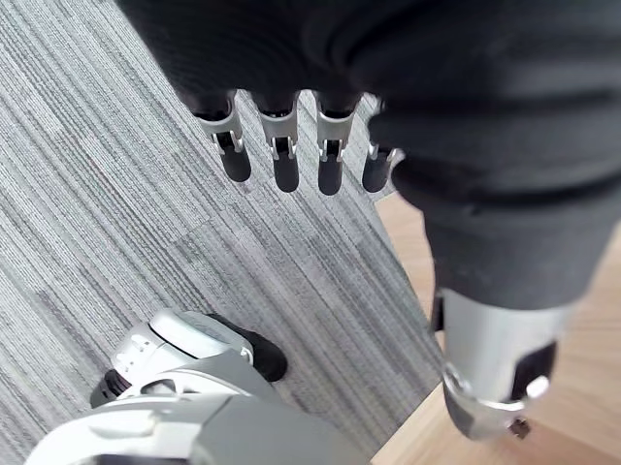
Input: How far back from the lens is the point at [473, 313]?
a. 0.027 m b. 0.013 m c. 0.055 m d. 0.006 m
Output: c. 0.055 m
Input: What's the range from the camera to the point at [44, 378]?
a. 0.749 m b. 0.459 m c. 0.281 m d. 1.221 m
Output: b. 0.459 m
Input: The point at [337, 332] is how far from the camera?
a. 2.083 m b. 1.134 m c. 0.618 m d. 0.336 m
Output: c. 0.618 m
